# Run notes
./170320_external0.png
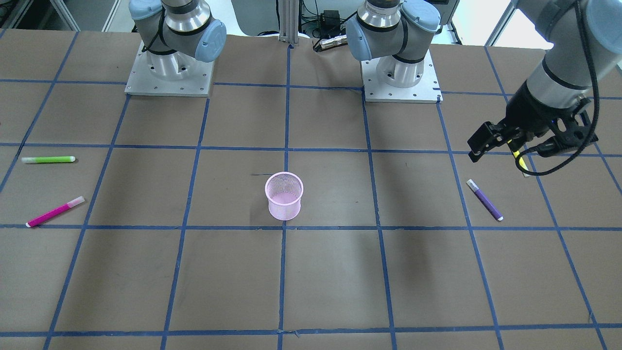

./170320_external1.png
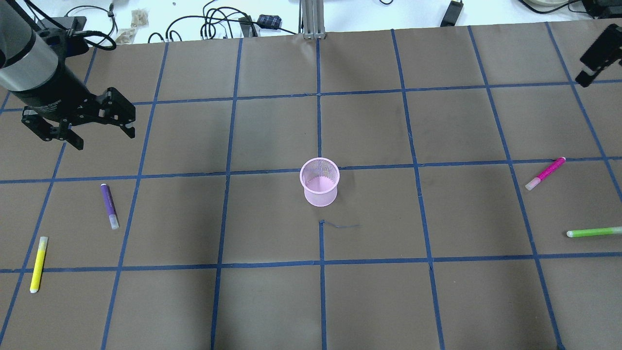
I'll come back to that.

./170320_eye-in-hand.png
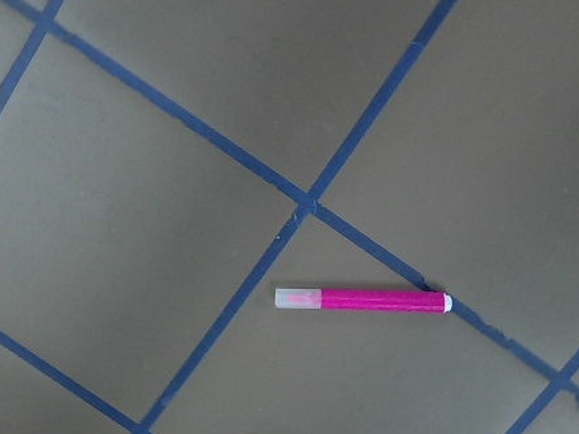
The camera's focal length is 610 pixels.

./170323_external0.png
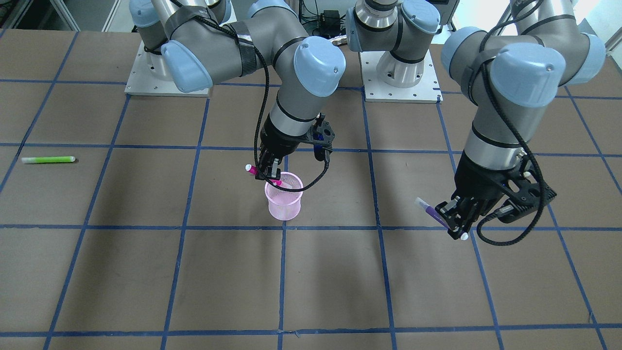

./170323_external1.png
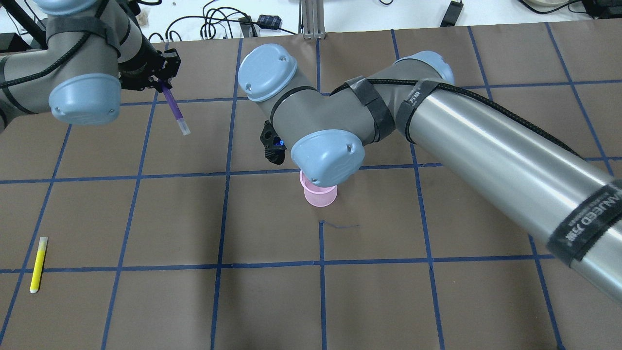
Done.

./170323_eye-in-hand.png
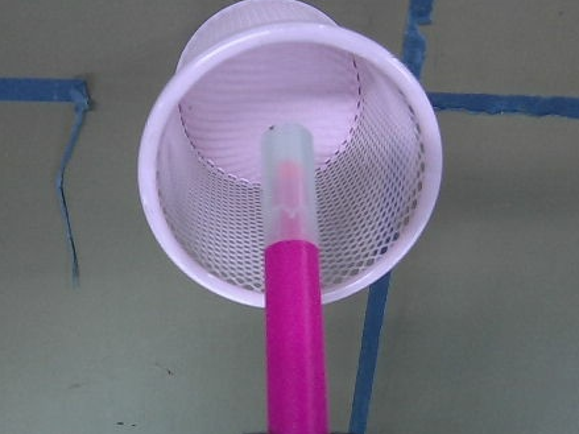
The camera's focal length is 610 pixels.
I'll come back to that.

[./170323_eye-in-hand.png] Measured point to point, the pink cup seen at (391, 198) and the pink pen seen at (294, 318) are 7.3 centimetres apart.
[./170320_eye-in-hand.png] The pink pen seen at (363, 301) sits 46.5 centimetres from the camera.
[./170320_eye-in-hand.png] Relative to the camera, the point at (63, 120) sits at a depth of 46.6 centimetres.
